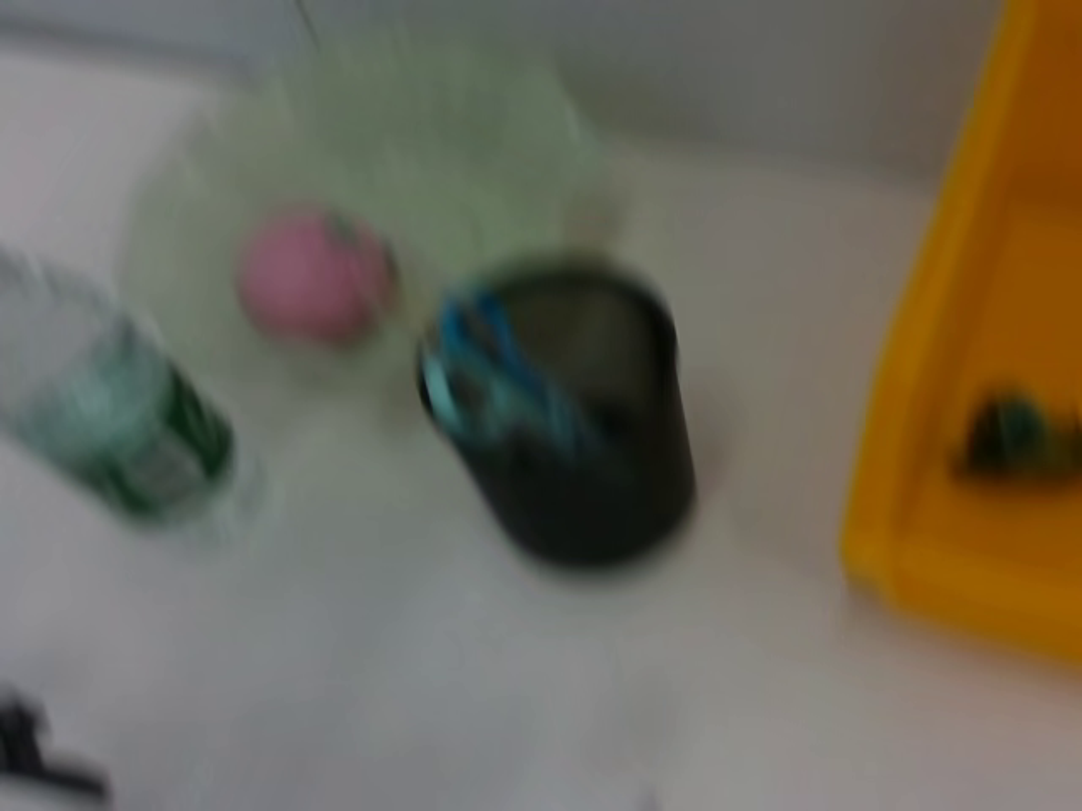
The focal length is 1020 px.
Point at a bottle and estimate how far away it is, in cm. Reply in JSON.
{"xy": [119, 424], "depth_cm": 34.5}
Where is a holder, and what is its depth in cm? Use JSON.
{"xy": [567, 414], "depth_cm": 30.4}
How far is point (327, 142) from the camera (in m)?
0.514
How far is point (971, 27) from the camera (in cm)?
38.4
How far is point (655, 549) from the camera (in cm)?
36.2
